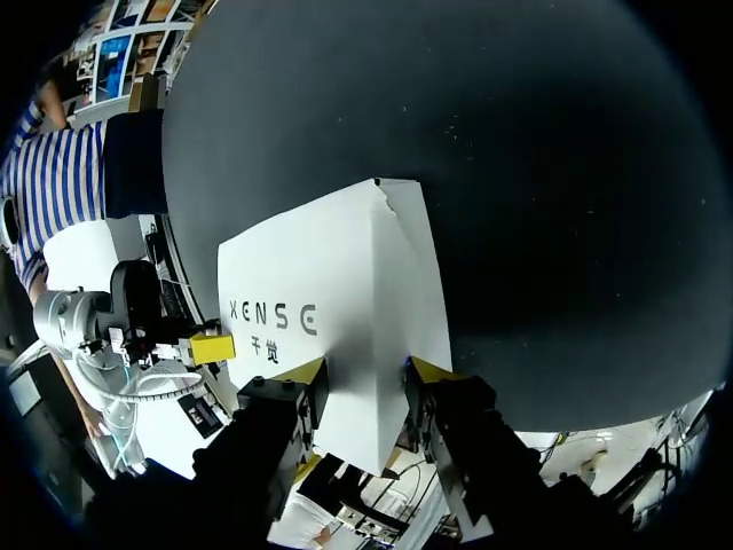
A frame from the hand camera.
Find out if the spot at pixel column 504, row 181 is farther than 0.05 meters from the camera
Yes

